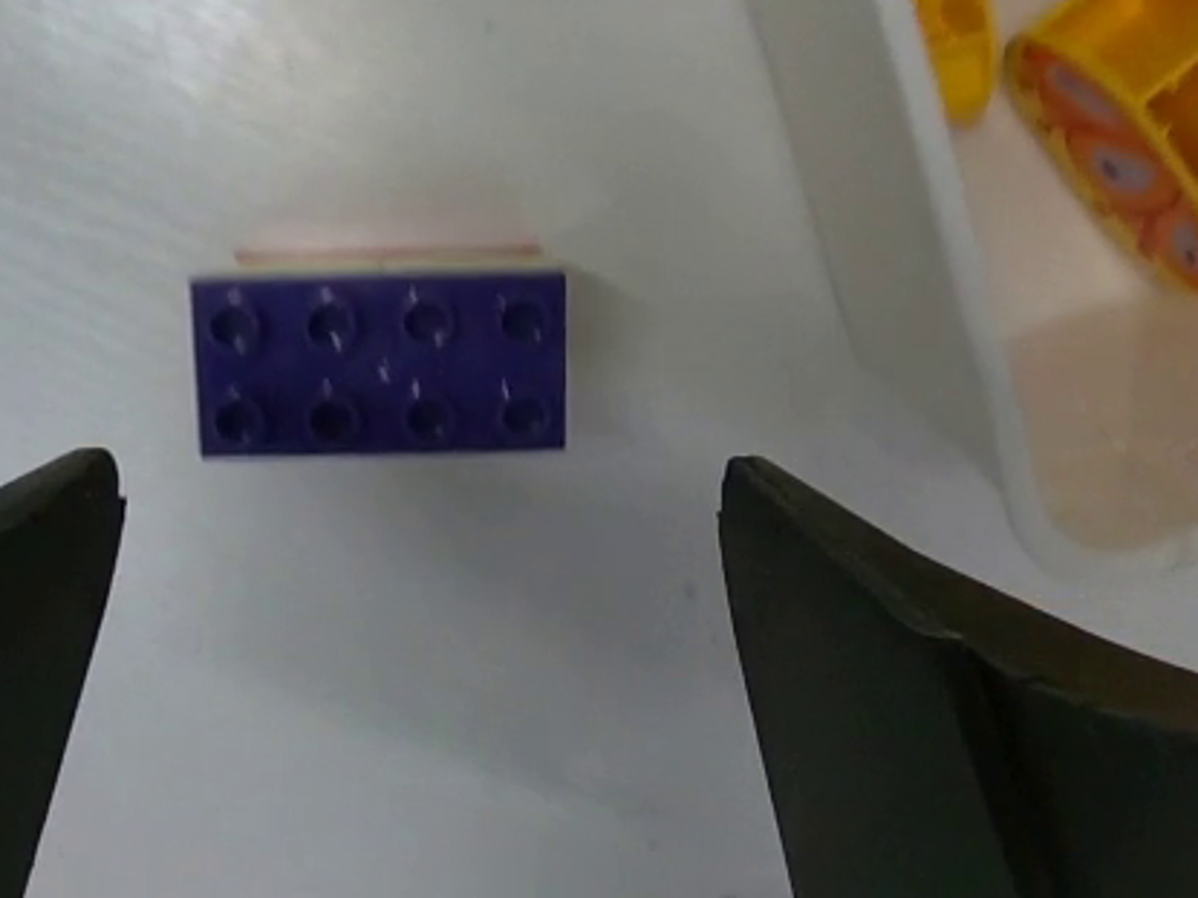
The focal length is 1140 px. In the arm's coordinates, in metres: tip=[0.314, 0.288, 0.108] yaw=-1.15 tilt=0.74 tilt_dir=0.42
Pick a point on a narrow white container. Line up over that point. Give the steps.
Narrow white container: at (1156, 423)
Going straight down, the gripper lands at: (425, 417)
Gap right in the picture ≈ 0.121 m
Gap up in the picture ≈ 0.001 m
Picture right, in the arm's axes = (cos(yaw), sin(yaw)) = (cos(-1.15), sin(-1.15)) = (0.408, -0.913)
Picture up, in the arm's axes = (-sin(yaw), cos(yaw)) = (0.913, 0.408)
Move = gap right × picture right + gap up × picture up = 0.121 × (0.408, -0.913) + 0.001 × (0.913, 0.408) = (0.050, -0.110) m
New position = tip + move = (0.314, 0.288) + (0.050, -0.110) = (0.364, 0.178) m
Distance to move = √(0.050² + (-0.110)²) = 0.121 m
Lined up before the move (within 0.02 m)? 0.121 ≥ 0.02, so no
